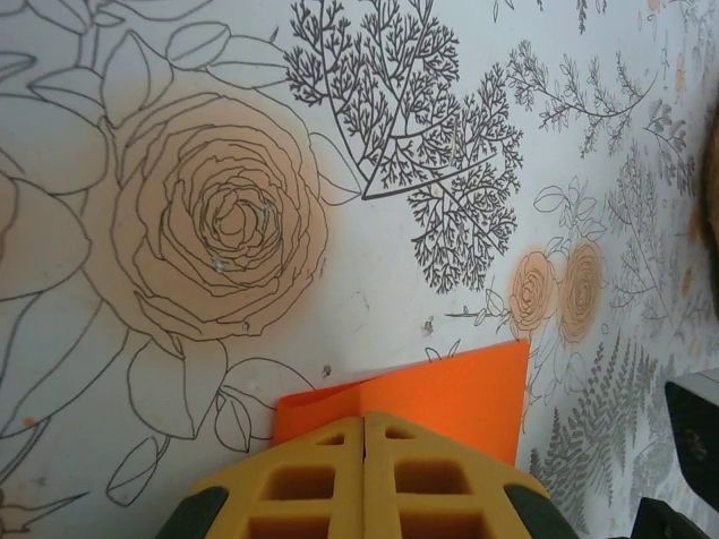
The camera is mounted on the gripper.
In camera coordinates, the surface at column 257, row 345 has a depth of 8 cm.
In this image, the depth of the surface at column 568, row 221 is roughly 16 cm.
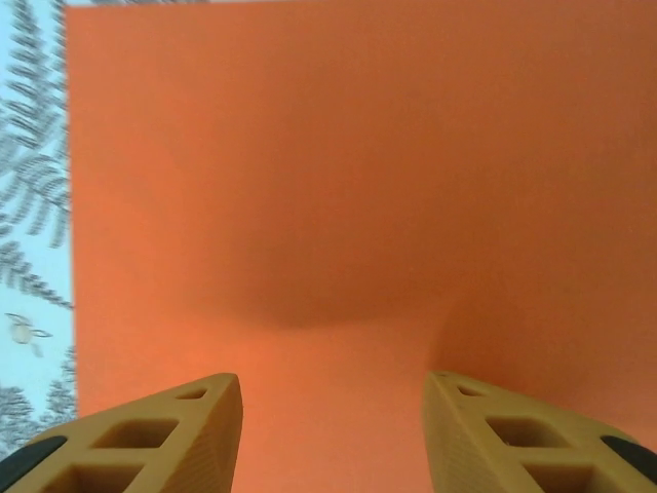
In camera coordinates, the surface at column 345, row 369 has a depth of 11 cm.
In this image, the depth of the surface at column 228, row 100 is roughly 10 cm.
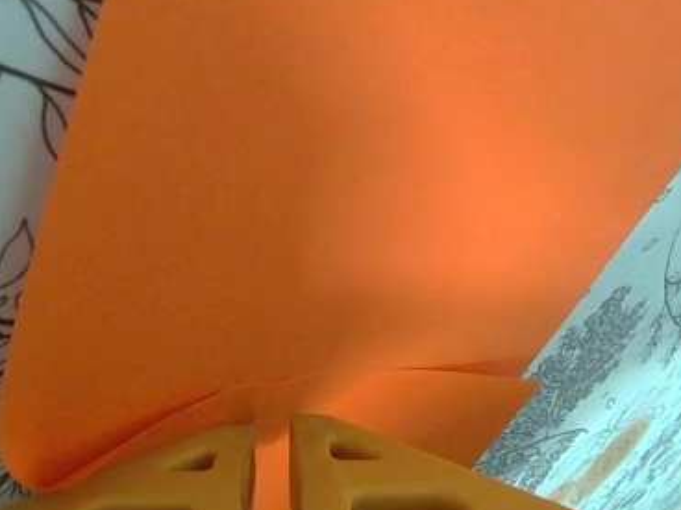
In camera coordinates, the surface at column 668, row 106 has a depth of 11 cm.
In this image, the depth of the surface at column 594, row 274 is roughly 13 cm.
